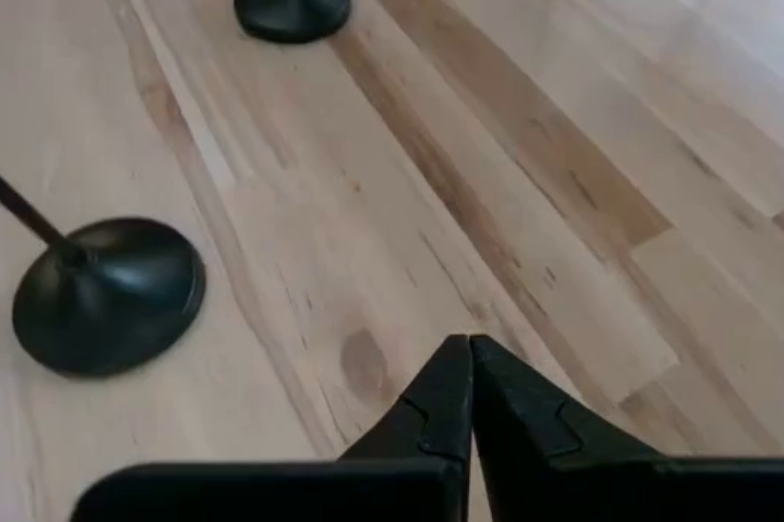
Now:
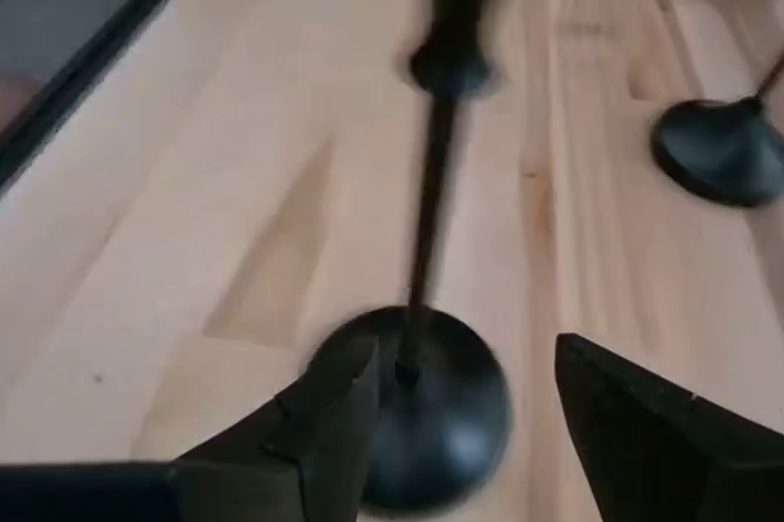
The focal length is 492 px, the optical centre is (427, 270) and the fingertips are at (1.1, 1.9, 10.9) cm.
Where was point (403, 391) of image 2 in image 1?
[76, 272]
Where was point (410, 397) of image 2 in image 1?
[84, 274]
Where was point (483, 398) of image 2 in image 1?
[165, 259]
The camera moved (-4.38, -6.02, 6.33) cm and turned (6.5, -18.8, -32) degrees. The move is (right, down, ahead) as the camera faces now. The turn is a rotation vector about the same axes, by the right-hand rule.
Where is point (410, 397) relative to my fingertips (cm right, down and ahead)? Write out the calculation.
Match in image 1: (84, 274)
Lens distortion: small
Without the rotation = (84, 274) rotated by (-6.5, 18.8, 32) degrees = (307, 208)
Shift in y = 208 - 397 = -189 px
Pixels from centre = 208 - 270 = -62 px
Depth = (focal length · move down - pixels from centre · move ahead) / shift = (492 · (-6.02) - (-62) · 6.33) / (-189) = (-2961.84 - (-392.46)) / (-189) = -2569.38 / (-189) = 13.6 cm
Right of the camera = (x - centre x) · depth / focal length = (410 - 427) · 13.6 / 492 = -0.5 cm
Down from the camera = (y - centre y) · depth / focal length = (397 - 270) · 13.6 / 492 = 3.5 cm
From the fingertips = (right, down, depth) - fingertips = (-0.5, 3.5, 13.6) - (1.1, 1.9, 10.9) = (-1.6, 1.6, 2.7) cm
Would closing now pinch that exact spot? no
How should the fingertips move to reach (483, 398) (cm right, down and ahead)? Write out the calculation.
Match in image 1: (165, 259)
Lens distortion: small
Without the rotation = (165, 259) rotated by (-6.5, 18.8, 32) degrees = (366, 230)
Shift in y = 230 - 398 = -168 px
Pixels from centre = 230 - 270 = -40 px
Depth = (focal length · move down - pixels from centre · move ahead) / shift = (492 · (-6.02) - (-40) · 6.33) / (-168) = (-2961.84 - (-253.2)) / (-168) = -2708.64 / (-168) = 16.1 cm
Right of the camera = (x - centre x) · depth / focal length = (483 - 427) · 16.1 / 492 = 1.8 cm
Down from the camera = (y - centre y) · depth / focal length = (398 - 270) · 16.1 / 492 = 4.2 cm
From the fingertips = (right, down, depth) - fingertips = (1.8, 4.2, 16.1) - (1.1, 1.9, 10.9) = (0.7, 2.3, 5.2) cm
Would closing now pinch that exact spot? no
